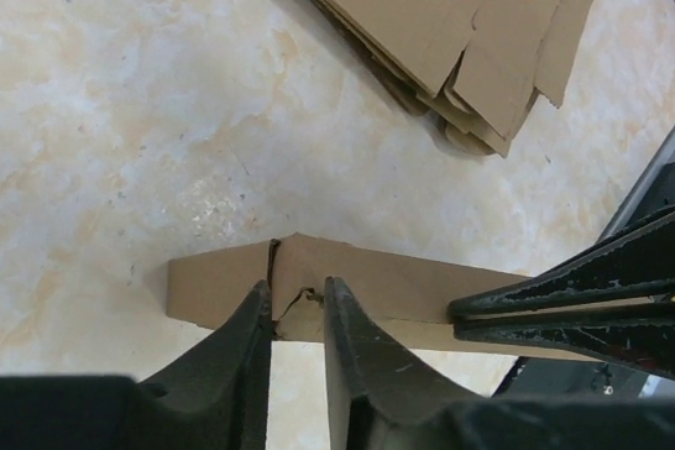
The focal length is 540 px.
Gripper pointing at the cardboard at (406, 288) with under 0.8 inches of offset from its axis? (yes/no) No
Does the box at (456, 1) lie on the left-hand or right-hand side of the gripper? Right
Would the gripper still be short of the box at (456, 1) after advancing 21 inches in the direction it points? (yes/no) No
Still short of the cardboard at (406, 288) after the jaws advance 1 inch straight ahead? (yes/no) No
